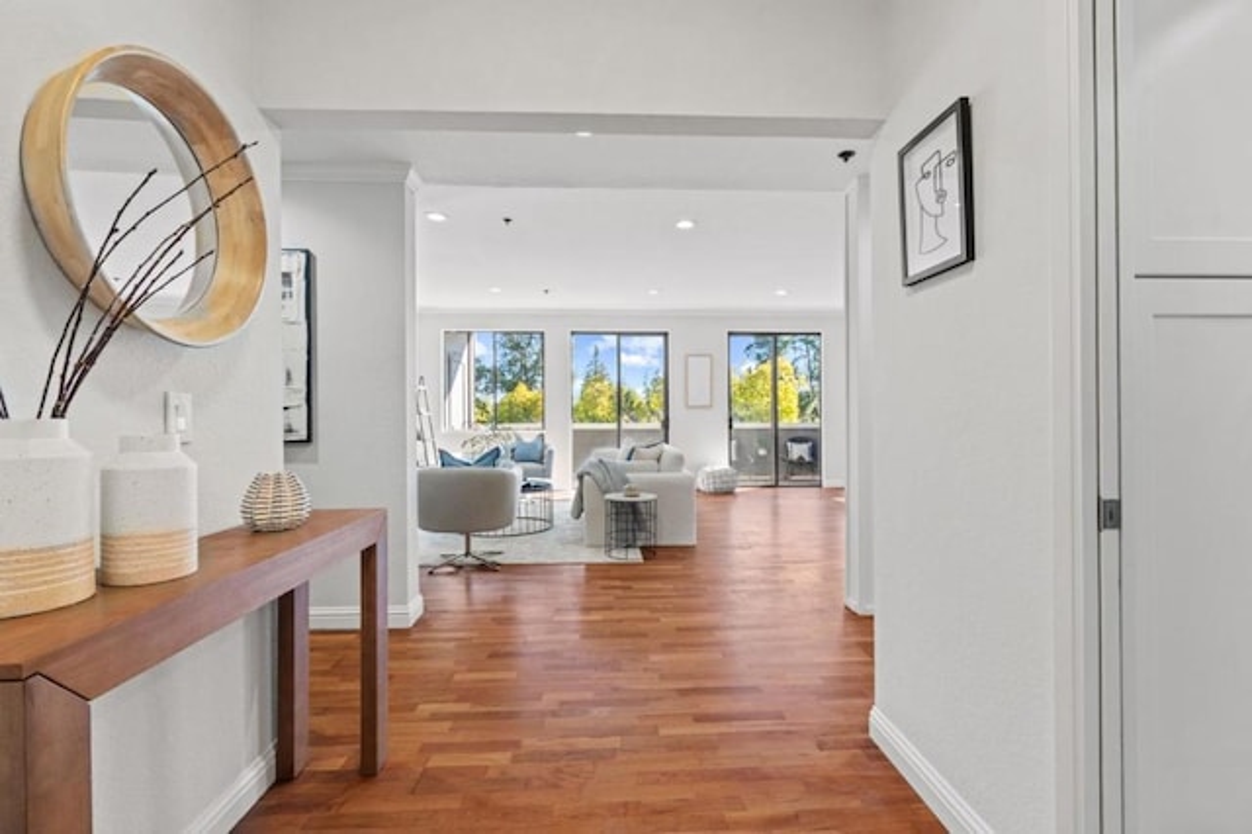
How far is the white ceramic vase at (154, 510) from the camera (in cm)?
115.9
